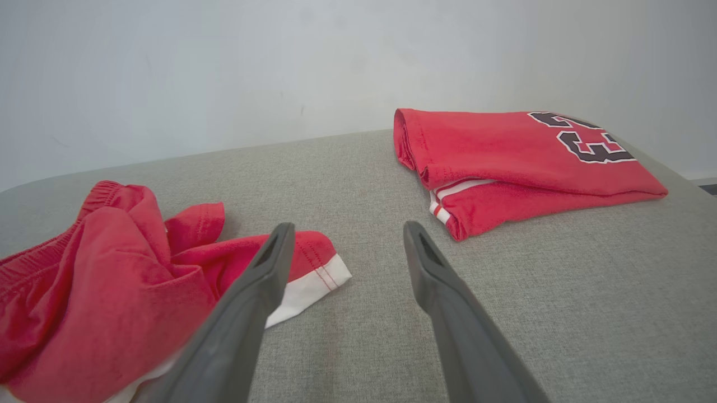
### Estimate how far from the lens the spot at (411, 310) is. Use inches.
6.7 in.

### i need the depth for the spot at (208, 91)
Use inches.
20.1 in.

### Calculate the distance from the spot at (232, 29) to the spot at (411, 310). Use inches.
20.1 in.

